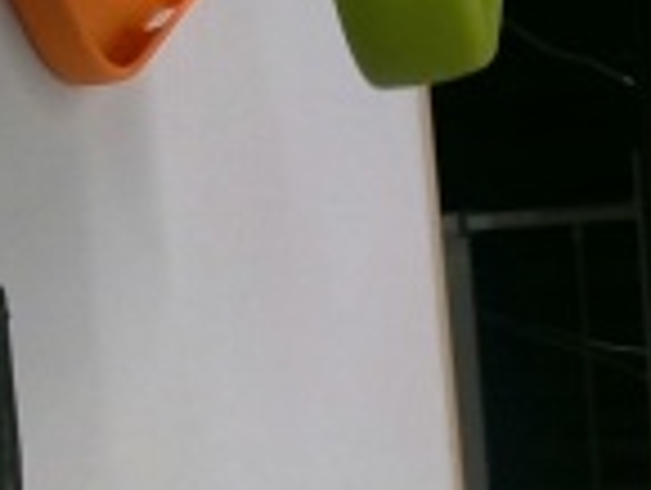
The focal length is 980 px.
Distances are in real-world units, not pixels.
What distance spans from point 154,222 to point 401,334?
0.20 metres

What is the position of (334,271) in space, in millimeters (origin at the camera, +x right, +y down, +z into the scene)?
(4, 9, 338)

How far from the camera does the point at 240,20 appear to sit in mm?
281

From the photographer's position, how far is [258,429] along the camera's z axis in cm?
27.4

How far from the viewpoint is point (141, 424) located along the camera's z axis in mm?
218

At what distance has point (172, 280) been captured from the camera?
23.5 cm

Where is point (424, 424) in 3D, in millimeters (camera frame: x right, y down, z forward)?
(45, 80, 432)

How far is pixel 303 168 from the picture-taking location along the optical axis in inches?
12.51

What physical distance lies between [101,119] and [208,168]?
50 mm

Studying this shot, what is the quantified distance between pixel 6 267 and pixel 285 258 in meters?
0.13

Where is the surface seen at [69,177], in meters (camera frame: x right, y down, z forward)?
(-0.051, -0.013, 0.199)

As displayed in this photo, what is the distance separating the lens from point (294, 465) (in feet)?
0.97

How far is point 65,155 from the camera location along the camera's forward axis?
19.9 centimetres

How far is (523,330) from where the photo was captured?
1794mm

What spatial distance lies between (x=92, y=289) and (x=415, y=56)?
0.397 ft

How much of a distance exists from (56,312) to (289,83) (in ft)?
0.46

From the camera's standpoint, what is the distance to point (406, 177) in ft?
1.40

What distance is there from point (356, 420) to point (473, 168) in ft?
4.46
